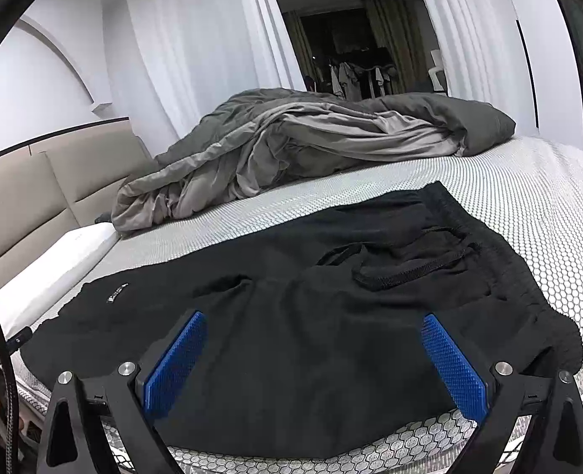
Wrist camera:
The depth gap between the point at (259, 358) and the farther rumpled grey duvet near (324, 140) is 0.57 metres.
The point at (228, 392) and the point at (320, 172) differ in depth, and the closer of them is the point at (228, 392).
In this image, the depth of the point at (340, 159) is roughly 0.85 metres.
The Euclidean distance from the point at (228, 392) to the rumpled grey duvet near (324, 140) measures 0.75 metres.
